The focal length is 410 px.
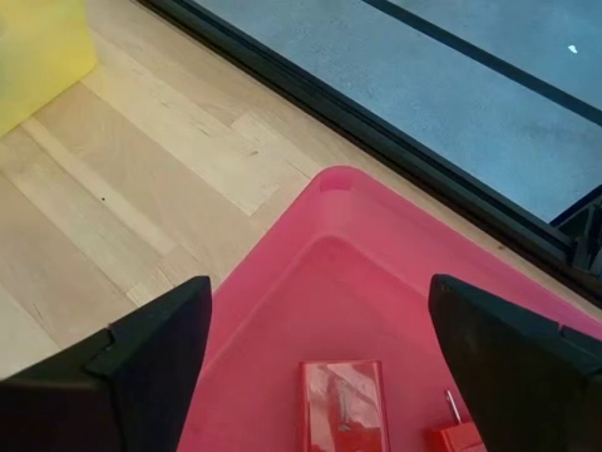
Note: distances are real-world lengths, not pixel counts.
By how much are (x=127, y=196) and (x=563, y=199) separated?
1222 millimetres

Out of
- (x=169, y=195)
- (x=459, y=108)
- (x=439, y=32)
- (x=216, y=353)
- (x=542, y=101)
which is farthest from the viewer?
(x=439, y=32)

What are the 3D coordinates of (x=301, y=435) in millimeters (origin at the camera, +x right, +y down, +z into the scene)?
(0, 107, 208)

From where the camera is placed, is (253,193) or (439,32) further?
(439,32)

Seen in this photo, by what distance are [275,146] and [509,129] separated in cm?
124.4

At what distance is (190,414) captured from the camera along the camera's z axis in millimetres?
231

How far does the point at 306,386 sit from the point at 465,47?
1.71 metres

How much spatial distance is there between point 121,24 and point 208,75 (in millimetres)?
105

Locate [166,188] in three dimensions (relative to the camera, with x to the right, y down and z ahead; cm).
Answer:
(-9.8, -2.7, 29.4)

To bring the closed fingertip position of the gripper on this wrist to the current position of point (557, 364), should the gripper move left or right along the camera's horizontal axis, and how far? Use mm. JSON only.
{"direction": "right", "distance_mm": 33}

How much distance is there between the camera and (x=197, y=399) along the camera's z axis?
0.768ft

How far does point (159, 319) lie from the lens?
0.254 feet

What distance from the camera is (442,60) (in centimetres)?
139.1

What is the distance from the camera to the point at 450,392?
242 mm

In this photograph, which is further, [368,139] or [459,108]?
[459,108]

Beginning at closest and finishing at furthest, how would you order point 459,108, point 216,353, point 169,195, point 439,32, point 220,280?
point 216,353 → point 220,280 → point 169,195 → point 459,108 → point 439,32

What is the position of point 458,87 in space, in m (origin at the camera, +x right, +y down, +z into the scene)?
(0.512, -0.451, 1.340)

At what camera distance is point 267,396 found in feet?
0.78

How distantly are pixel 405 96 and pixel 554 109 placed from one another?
0.59m

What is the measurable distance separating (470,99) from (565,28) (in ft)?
2.42

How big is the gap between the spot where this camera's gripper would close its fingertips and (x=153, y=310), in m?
0.05

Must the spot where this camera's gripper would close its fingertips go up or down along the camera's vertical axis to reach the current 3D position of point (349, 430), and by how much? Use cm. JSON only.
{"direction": "down", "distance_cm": 8.4}

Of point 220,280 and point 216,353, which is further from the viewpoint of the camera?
point 220,280

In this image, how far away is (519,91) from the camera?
146.4 centimetres

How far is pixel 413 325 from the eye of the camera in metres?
0.26

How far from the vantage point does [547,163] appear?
50.79 inches

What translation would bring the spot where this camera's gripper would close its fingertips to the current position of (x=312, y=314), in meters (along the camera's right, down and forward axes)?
(0.000, 0.038, 0.150)
